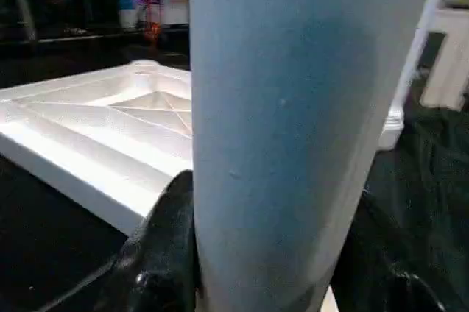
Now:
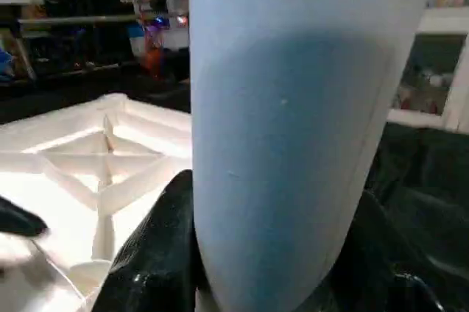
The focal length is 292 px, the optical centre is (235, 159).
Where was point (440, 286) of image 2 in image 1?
on the gripper
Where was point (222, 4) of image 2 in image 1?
moved
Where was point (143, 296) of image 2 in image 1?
on the gripper
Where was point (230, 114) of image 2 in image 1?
moved
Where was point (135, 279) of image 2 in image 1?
on the gripper
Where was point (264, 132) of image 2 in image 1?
moved
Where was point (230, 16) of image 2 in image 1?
moved
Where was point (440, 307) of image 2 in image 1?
on the gripper
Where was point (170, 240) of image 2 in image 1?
on the gripper
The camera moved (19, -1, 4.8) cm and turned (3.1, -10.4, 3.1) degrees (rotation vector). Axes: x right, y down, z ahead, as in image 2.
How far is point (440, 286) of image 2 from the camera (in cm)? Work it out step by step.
Match in image 1: it moves with the camera, so can't triangulate
Depth by eye ~ 5.4 cm
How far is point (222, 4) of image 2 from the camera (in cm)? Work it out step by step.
Match in image 1: it moved, so can't triangulate
Depth by eye ~ 4.3 cm
